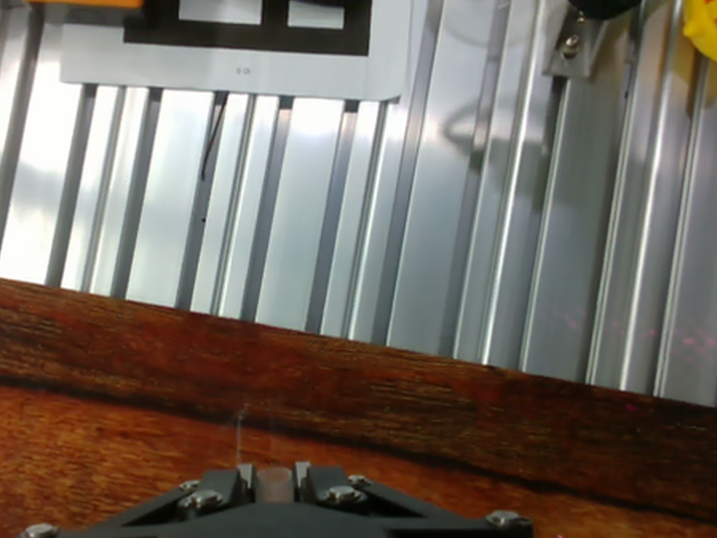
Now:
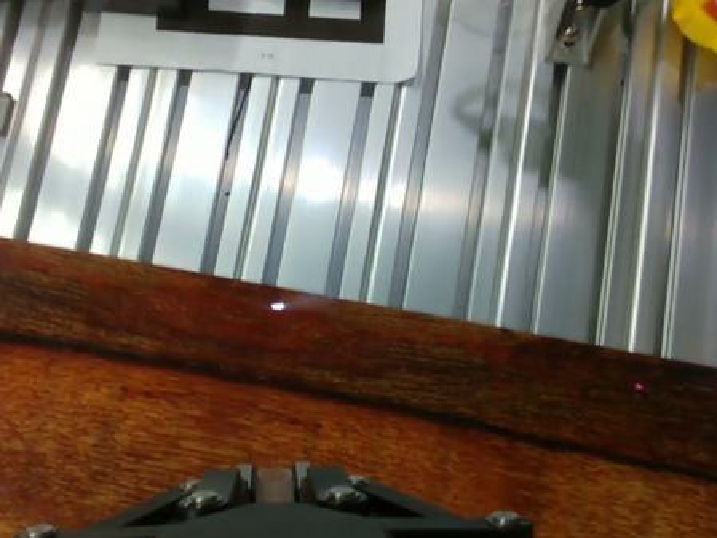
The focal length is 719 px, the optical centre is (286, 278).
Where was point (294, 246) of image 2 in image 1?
[273, 279]
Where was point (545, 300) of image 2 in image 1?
[534, 337]
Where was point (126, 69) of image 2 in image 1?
[93, 87]
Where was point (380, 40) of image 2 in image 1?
[365, 52]
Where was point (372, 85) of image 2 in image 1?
[356, 102]
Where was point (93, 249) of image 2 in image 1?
[64, 284]
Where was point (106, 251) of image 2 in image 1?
[77, 285]
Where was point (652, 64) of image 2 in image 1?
[659, 74]
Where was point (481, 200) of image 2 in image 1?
[470, 228]
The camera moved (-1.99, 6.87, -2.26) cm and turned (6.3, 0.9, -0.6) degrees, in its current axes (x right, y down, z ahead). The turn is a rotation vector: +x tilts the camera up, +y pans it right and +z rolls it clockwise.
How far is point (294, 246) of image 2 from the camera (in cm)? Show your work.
In image 1: (273, 279)
Lens distortion: small
With the camera's turn undone = (273, 279) rotated by (-6.3, -0.9, 0.6) degrees = (261, 358)
Parallax in y = 358 - 246 = 112 px
Pixels from centre = 358 - 278 = 80 px
Depth = (focal length * move down - pixels from centre * move ahead) / parallax = (719 * 6.87 - 80 * (-2.26)) / 112 = (4939.53 - (-180.8)) / 112 = 5120.33 / 112 = 45.7 cm
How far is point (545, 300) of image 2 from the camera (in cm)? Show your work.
In image 1: (534, 337)
Lens distortion: small
With the camera's turn undone = (534, 337) rotated by (-6.3, -0.9, 0.6) degrees = (524, 420)
Parallax in y = 420 - 300 = 120 px
Pixels from centre = 420 - 278 = 142 px
Depth = (focal length * move down - pixels from centre * move ahead) / parallax = (719 * 6.87 - 142 * (-2.26)) / 120 = (4939.53 - (-320.92)) / 120 = 5260.45 / 120 = 43.8 cm
